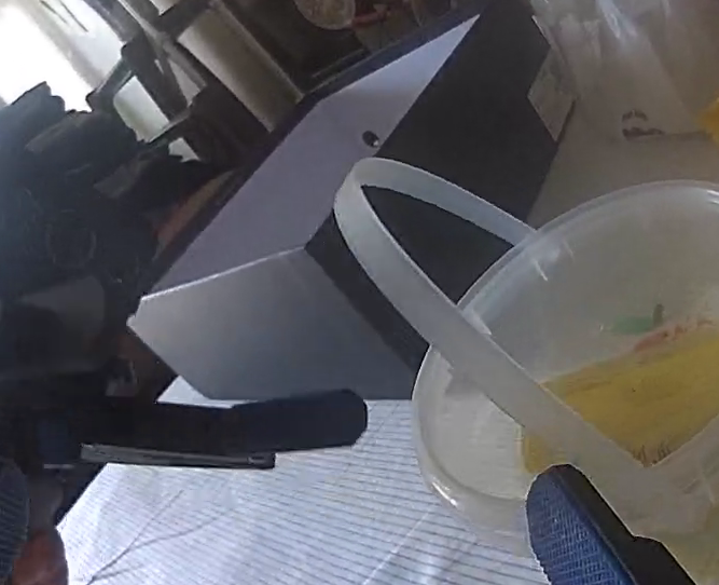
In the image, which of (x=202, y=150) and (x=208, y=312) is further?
(x=202, y=150)

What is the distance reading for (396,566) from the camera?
29.3 centimetres

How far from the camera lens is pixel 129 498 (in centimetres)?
52.4

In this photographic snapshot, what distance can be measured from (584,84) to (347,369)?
26.3 centimetres

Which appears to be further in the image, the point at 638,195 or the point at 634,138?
the point at 634,138

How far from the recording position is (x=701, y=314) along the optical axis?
0.178 meters

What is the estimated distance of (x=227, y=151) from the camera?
128.9 centimetres

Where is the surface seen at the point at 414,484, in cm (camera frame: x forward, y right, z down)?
(33.1, 3.0, 9.8)

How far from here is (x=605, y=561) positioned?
0.089 metres

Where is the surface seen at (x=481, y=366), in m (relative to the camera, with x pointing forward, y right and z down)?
(0.150, 0.028, 0.017)

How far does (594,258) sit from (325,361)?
0.766ft

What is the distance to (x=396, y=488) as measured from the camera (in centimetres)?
33.6

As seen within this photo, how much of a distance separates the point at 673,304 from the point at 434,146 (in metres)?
0.235

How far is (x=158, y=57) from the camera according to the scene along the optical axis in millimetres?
1458

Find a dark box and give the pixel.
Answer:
[398, 204]

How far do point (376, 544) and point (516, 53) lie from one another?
0.368 meters

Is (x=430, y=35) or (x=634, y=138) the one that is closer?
(x=634, y=138)

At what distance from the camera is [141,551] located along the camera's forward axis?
0.442 metres
